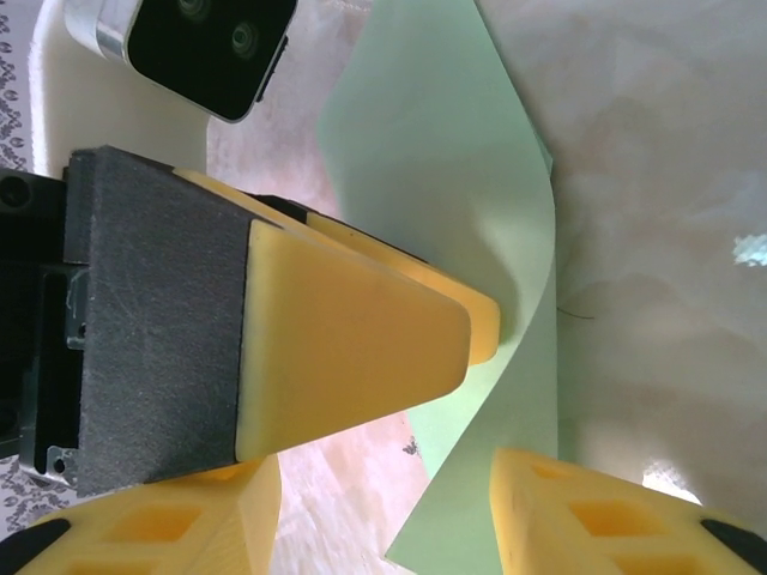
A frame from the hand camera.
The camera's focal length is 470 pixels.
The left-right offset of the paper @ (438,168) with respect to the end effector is 1.6cm right.
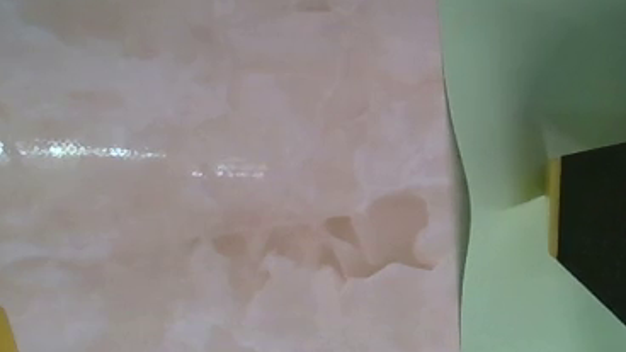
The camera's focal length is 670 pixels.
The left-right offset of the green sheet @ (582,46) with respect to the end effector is 9.4cm right.
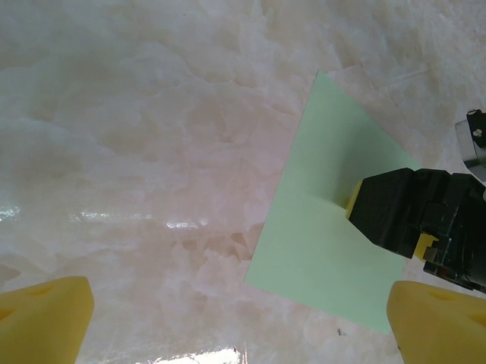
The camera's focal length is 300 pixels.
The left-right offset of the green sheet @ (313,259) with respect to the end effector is 6.1cm right.
